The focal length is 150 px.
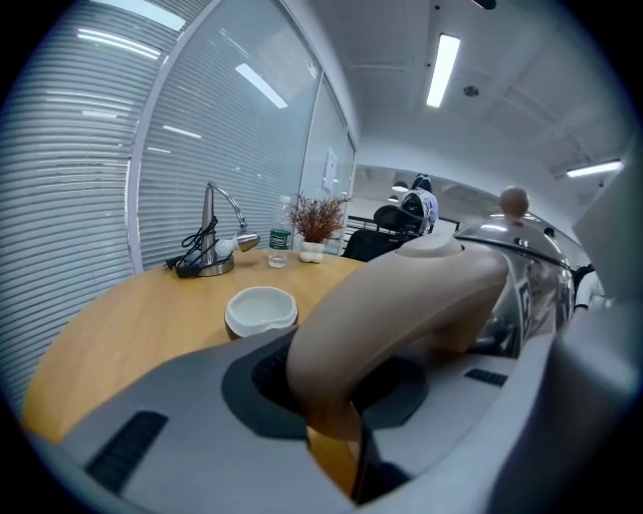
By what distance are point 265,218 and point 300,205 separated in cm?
44.6

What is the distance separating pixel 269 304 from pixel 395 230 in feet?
2.840

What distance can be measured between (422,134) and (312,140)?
2620 millimetres

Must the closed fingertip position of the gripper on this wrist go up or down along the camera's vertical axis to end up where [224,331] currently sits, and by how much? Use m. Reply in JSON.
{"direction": "down", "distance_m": 0.065}

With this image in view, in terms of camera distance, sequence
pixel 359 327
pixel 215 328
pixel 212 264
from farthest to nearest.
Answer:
1. pixel 212 264
2. pixel 215 328
3. pixel 359 327

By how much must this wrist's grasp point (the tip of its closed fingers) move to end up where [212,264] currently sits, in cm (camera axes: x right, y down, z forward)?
(-30.5, -3.1, 24.9)

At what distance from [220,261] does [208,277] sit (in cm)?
5.8

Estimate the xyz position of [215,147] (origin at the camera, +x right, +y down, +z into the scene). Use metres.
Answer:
(-0.443, -0.455, 0.471)

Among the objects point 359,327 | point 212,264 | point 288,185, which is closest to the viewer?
point 359,327

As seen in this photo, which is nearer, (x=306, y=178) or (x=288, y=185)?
(x=288, y=185)

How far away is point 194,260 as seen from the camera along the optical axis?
1.078 feet

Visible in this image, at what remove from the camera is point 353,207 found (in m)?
3.678

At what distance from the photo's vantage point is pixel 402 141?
2340 millimetres

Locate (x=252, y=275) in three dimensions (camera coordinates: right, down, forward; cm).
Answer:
(-19.6, 5.5, 40.4)

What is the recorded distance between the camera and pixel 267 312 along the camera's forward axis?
0.207 m

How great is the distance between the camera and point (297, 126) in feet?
2.982

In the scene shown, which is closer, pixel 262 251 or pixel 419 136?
pixel 262 251

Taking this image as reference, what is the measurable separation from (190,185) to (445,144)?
3.784m

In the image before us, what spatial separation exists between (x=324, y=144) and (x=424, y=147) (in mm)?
2327

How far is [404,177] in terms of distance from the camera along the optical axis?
3.080 m

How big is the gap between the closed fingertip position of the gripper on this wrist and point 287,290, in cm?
26.7

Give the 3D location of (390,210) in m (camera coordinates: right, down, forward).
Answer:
(0.363, -0.246, 0.751)

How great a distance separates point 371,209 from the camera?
360.6 cm

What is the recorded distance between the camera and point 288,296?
218mm

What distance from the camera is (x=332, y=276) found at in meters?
0.487

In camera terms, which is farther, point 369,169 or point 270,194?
point 369,169

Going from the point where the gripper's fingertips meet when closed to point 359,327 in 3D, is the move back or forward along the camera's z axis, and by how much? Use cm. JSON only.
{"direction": "back", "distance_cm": 5.4}
